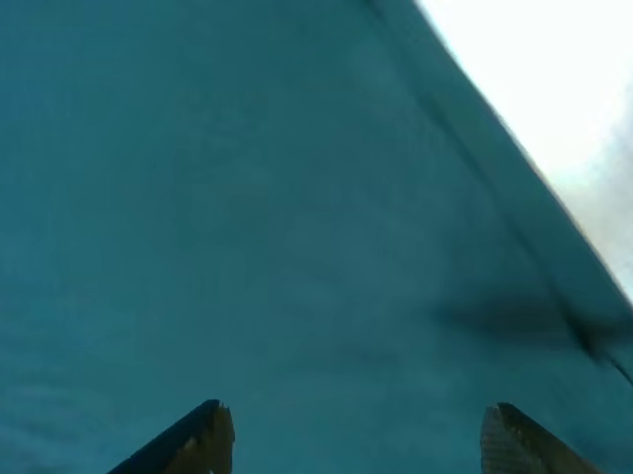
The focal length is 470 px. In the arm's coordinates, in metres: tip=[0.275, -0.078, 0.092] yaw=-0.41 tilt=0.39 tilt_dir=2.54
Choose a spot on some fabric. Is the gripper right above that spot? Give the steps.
Fabric: pixel (234, 215)
Where the gripper would land: (453, 262)
Offset right in the picture ≈ -0.103 m
Offset up in the picture ≈ 0.008 m
Picture right, in the arm's axes = (cos(yaw), sin(yaw)) = (cos(-0.41), sin(-0.41)) = (0.917, -0.399)
Picture up, in the arm's axes = (-sin(yaw), cos(yaw)) = (0.399, 0.917)
Move = offset right * picture right + offset up * picture up = -0.103 * (0.917, -0.399) + 0.008 * (0.399, 0.917) = (-0.091, 0.048) m
New position = tip + move = (0.275, -0.078) + (-0.091, 0.048) = (0.184, -0.030) m
Length of the move = sqrt((-0.091)^2 + 0.048^2) = 0.103 m
Lined up (within 0.02 m)? 0.103 >= 0.02, so no
